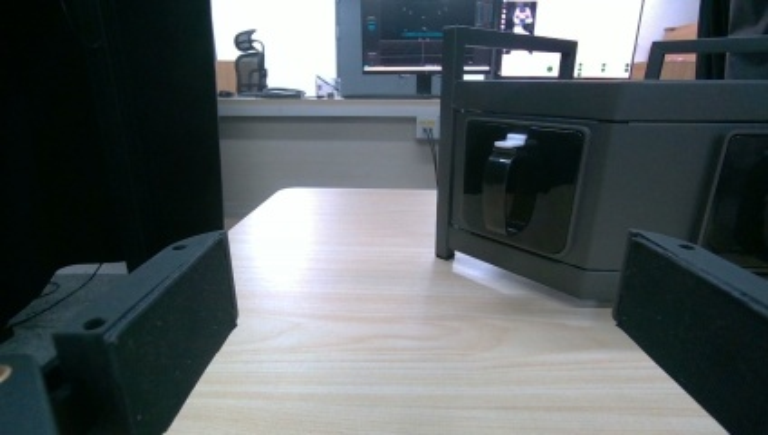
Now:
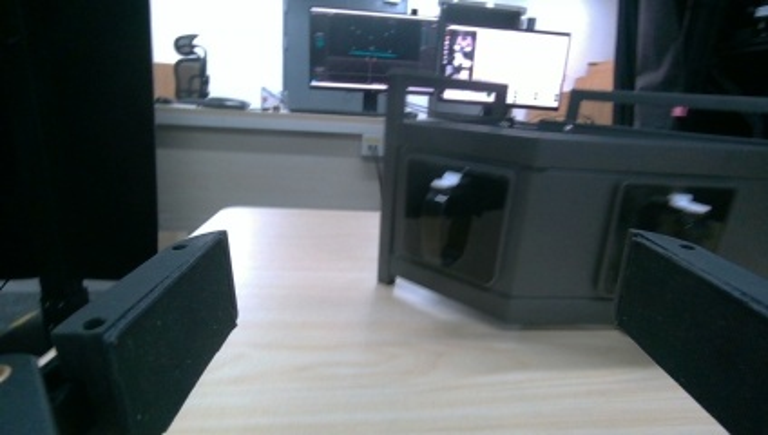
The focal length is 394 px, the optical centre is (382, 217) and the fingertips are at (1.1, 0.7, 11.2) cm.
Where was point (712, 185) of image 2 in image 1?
out of view
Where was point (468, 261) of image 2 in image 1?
[535, 231]
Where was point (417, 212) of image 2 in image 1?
[478, 180]
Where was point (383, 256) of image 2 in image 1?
[440, 230]
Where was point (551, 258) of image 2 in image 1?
[630, 225]
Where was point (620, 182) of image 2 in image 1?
[724, 133]
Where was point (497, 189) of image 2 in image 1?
[568, 149]
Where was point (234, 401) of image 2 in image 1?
[286, 369]
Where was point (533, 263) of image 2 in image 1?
[609, 232]
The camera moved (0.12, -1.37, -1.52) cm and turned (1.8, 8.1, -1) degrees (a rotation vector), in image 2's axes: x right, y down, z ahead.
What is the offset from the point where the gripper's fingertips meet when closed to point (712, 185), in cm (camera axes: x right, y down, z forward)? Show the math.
Same point in image 1: out of view, so can't triangulate
Depth by eye: about 26.3 cm
Right of the camera: about 22.3 cm
Down from the camera: about -2.1 cm
From the fingertips = (right, down, depth) - fingertips = (22.3, -2.1, 26.3) - (1.1, 0.7, 11.2) = (21.2, -2.8, 15.1) cm
Between the fingers? no
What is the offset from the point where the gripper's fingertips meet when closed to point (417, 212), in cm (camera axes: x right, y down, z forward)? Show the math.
Same point in image 1: (478, 180)
Lens distortion: small
With the camera's turn undone = (478, 180) rotated by (-1.8, -8.1, 1) degrees = (421, 194)
Parallax in y = 194 - 212 = -18 px
Pixels from centre = 194 - 217 = -23 px
Depth = (focal length * move down - pixels from centre * move ahead) / parallax = (394 * (-1.37) - (-23) * (-1.52)) / (-18) = (-539.78 - 34.96) / (-18) = -574.74 / (-18) = 31.9 cm
Right of the camera = (x - centre x) * depth / focal length = (417 - 382) * 31.9 / 394 = 2.8 cm
Down from the camera = (y - centre y) * depth / focal length = (212 - 217) * 31.9 / 394 = -0.4 cm
From the fingertips = (right, down, depth) - fingertips = (2.8, -0.4, 31.9) - (1.1, 0.7, 11.2) = (1.7, -1.1, 20.7) cm
Between the fingers? no
